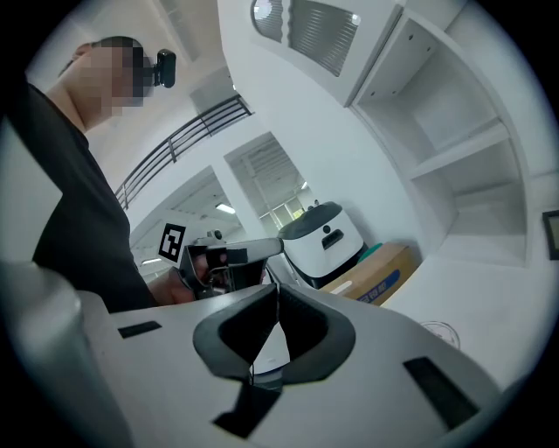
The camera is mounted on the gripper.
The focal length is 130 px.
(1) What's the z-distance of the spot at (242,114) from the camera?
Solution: The depth is 191.4 cm.
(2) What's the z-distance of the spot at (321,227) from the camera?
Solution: The depth is 81.6 cm.
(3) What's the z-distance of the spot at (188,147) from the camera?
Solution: The depth is 189.3 cm.
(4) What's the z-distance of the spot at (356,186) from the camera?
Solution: The depth is 81.5 cm.
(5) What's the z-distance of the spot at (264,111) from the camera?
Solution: The depth is 145.1 cm.
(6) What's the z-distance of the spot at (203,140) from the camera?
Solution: The depth is 193.0 cm.
